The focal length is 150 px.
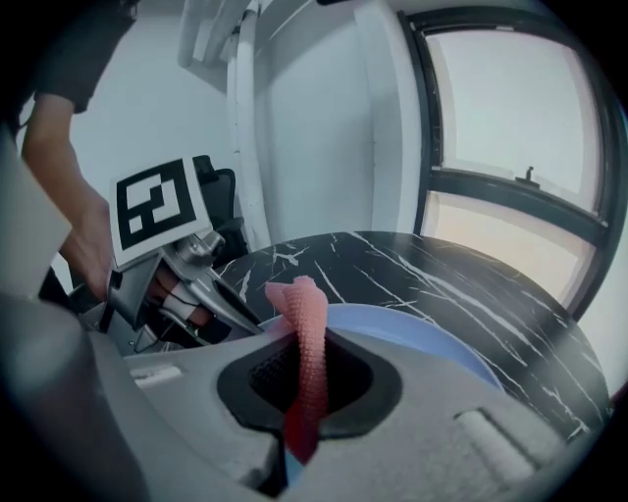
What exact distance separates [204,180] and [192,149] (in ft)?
1.05

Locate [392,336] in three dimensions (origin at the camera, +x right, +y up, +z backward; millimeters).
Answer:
(78, -86, -127)

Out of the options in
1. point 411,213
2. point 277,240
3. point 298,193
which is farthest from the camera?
point 277,240

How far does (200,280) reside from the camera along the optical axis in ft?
0.28

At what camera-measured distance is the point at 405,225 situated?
0.49 meters

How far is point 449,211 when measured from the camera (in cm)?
51.9

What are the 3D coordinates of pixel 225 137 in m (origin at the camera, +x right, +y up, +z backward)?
(-0.653, 0.824, -0.810)

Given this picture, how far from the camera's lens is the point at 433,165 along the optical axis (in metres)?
0.47

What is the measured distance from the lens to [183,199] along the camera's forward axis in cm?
6.7

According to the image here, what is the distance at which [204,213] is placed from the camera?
0.246 ft

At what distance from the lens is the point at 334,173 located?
547 millimetres

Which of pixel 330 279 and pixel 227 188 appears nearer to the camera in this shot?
pixel 330 279

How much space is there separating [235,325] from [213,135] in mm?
1274

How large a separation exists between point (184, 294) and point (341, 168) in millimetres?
588

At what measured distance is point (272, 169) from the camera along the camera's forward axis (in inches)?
33.13

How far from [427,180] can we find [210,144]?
1310 millimetres

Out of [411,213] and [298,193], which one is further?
[298,193]

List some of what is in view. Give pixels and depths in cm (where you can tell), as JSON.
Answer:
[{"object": "large window", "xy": [520, 118]}, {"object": "plate", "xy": [422, 333], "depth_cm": 11.6}, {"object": "cloth", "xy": [309, 342], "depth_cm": 7.6}]
